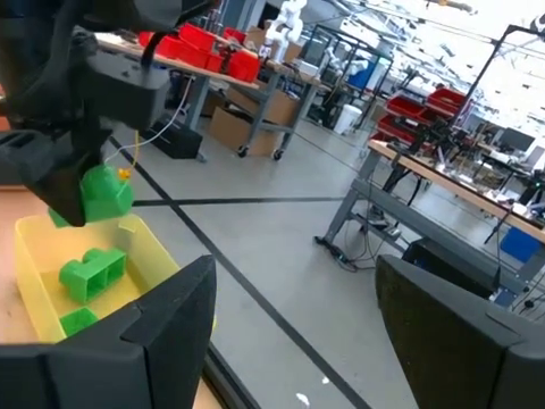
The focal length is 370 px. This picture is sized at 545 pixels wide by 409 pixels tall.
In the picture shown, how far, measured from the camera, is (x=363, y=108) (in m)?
5.152

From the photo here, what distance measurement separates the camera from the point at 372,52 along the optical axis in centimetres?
453.5

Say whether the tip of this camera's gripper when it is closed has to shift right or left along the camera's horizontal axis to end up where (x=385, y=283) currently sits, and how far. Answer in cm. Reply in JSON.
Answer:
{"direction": "right", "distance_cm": 2.3}

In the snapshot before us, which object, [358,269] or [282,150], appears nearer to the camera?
[358,269]

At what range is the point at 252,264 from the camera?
6.912ft

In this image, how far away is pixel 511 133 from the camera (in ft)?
12.553

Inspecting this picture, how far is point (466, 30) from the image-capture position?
4.142 metres

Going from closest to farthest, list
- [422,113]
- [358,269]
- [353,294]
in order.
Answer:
1. [353,294]
2. [358,269]
3. [422,113]

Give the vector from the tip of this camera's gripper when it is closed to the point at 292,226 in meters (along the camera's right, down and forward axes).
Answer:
(0.138, 0.147, 2.646)

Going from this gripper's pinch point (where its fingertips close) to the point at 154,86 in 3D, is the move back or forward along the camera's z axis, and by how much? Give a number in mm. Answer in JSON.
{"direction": "forward", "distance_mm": 145}

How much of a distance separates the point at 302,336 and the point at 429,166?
1.230 metres

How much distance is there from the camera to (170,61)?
99.69 inches

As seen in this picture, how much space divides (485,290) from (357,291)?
27.91 inches

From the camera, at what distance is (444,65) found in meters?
4.363

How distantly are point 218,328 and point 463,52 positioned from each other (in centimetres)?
424.9

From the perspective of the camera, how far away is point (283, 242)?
2.469 metres

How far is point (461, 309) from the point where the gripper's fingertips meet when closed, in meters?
0.048

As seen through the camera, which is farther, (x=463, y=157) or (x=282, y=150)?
(x=282, y=150)

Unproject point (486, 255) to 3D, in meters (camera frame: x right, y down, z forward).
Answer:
(1.112, 0.264, 1.937)

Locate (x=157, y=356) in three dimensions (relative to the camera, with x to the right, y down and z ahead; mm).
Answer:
(-20, 26, 62)

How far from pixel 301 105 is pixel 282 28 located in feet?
2.399

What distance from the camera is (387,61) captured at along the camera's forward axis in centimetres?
459.1

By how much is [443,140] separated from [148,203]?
1.866 m

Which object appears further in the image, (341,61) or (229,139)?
(341,61)

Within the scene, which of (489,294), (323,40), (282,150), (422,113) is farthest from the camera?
(323,40)

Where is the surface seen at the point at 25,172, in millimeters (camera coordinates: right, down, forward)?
(-138, -18, 199)

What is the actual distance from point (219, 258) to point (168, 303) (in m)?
1.985
